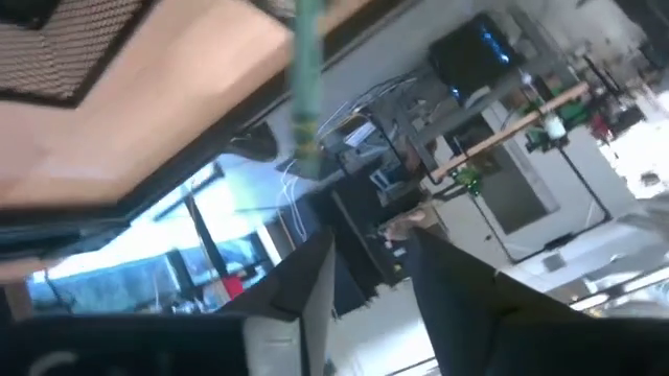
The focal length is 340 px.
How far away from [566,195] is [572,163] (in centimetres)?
33.5

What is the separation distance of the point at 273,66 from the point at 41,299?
289.1cm

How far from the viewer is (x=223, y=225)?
3.84 meters

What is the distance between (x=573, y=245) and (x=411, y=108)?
202.2 cm

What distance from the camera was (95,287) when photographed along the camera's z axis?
2.75m

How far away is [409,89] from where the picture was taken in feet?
9.89

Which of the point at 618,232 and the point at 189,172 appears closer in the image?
the point at 189,172

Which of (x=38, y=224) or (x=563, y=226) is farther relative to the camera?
(x=563, y=226)

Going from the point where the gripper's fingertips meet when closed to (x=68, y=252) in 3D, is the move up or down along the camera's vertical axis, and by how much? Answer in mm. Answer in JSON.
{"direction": "down", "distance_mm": 51}

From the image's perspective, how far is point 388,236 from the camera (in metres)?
3.16

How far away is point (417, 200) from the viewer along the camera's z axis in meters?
3.10

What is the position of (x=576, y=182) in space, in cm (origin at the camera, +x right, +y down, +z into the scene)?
(233.3, -4.9, 321.4)

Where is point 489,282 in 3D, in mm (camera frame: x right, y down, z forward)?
(31, 19, 66)

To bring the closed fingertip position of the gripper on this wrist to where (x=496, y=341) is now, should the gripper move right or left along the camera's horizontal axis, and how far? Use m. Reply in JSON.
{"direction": "right", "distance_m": 0.018}

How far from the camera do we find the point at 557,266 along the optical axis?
126.66 inches

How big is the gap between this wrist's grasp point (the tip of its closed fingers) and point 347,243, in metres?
4.38

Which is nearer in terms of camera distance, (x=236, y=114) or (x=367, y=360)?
(x=236, y=114)

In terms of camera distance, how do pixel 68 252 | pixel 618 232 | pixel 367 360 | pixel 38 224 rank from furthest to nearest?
1. pixel 367 360
2. pixel 618 232
3. pixel 68 252
4. pixel 38 224

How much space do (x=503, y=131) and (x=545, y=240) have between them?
4.577 feet

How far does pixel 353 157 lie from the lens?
12.737 feet

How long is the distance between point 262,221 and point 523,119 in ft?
10.82

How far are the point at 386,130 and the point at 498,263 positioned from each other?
5.627ft

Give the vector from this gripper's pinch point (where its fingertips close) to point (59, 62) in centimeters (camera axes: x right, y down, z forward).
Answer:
(-12.6, -7.1, 3.3)

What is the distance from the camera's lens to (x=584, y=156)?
10.401ft

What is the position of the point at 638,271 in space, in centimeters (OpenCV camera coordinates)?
(278.7, 76.4, 306.2)

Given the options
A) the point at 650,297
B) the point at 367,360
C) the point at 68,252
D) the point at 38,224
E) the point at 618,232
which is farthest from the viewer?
the point at 367,360

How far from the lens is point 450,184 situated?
3001 mm
